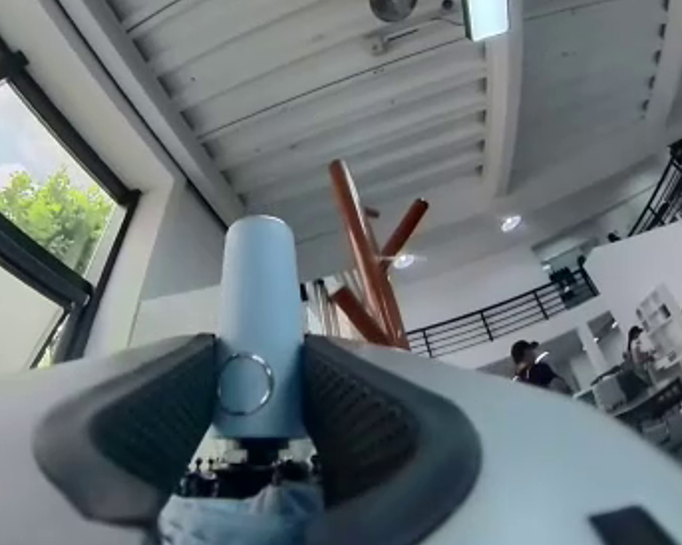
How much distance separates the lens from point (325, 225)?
2.430 meters

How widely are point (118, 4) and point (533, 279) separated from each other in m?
7.372

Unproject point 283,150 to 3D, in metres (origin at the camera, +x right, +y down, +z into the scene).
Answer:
(-0.339, -0.750, 1.732)

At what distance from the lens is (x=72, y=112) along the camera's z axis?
0.902 meters

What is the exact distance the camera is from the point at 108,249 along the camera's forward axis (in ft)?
3.764

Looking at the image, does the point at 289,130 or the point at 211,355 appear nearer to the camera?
the point at 211,355

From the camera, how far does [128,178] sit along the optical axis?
4.289 feet

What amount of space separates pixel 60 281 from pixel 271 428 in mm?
1284

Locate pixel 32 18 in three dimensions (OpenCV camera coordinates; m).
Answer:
(-1.203, -0.958, 0.494)

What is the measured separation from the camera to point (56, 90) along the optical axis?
0.786 meters

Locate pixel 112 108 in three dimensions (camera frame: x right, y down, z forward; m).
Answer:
(-1.021, -0.706, 0.952)

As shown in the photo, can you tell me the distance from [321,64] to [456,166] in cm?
131.3

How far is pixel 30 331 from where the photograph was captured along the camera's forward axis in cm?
84.6

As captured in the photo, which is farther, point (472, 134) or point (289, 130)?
point (472, 134)

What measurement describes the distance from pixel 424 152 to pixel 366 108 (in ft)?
1.909

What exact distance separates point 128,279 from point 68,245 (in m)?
0.370

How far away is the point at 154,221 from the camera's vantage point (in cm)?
122.9

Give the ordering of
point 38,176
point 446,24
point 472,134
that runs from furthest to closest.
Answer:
point 472,134 > point 446,24 > point 38,176

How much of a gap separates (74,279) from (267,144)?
1.294 metres

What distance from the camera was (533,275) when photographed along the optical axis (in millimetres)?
6048

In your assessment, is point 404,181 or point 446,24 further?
point 404,181

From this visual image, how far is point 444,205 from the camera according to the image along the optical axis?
91.32 inches

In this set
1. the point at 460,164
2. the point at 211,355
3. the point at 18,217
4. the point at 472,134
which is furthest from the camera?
the point at 460,164
